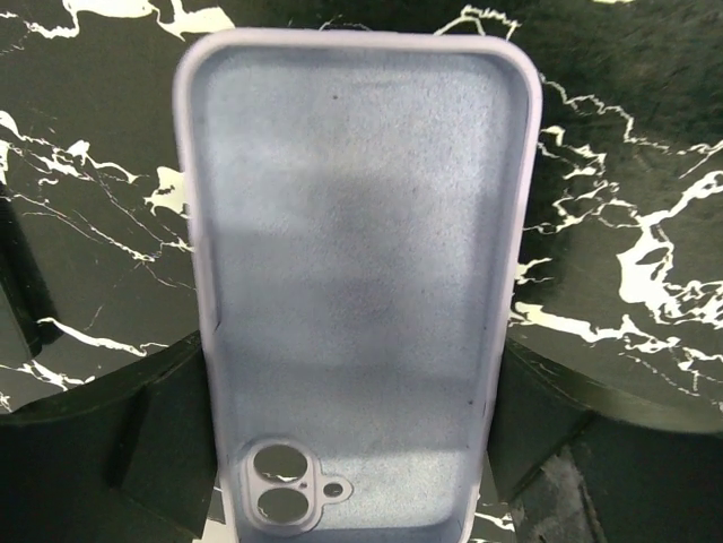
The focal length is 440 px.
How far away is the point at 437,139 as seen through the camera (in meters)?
0.099

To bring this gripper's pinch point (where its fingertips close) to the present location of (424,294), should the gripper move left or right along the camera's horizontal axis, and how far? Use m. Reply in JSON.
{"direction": "right", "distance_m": 0.017}

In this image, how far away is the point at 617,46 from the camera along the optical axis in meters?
0.098

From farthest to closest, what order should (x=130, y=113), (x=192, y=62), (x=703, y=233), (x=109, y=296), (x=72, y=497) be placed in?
1. (x=109, y=296)
2. (x=130, y=113)
3. (x=703, y=233)
4. (x=192, y=62)
5. (x=72, y=497)

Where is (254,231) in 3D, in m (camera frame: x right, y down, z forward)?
(-0.026, -0.011, 0.105)

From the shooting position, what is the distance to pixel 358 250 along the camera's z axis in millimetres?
107

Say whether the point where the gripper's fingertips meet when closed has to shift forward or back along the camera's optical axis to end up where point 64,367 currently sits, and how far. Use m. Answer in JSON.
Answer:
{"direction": "forward", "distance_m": 0.078}

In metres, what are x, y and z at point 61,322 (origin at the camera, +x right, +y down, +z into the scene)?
(-0.143, 0.022, 0.206)

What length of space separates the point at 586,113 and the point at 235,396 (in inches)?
4.58

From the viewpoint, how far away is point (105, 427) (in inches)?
2.68

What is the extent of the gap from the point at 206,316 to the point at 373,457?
63mm

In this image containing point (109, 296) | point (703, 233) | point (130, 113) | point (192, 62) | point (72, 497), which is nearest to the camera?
point (72, 497)

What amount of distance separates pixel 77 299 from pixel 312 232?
0.481 feet

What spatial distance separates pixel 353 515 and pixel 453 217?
0.317 feet

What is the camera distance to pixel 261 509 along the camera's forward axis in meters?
0.133

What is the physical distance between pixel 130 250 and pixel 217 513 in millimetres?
195

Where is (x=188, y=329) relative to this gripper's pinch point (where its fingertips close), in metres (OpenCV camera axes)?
(-0.073, 0.004, 0.038)

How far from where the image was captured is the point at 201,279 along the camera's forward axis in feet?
0.351

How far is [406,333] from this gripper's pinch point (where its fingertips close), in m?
0.037

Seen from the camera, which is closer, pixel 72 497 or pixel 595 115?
pixel 72 497

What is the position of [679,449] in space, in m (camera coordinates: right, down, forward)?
(0.040, 0.022, 0.055)

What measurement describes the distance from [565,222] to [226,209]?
9.1cm

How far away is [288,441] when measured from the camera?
0.126m

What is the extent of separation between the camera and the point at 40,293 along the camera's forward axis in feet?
0.650

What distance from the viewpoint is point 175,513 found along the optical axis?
9.5cm

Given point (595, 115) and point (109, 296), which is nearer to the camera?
point (595, 115)

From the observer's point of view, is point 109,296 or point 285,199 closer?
point 285,199
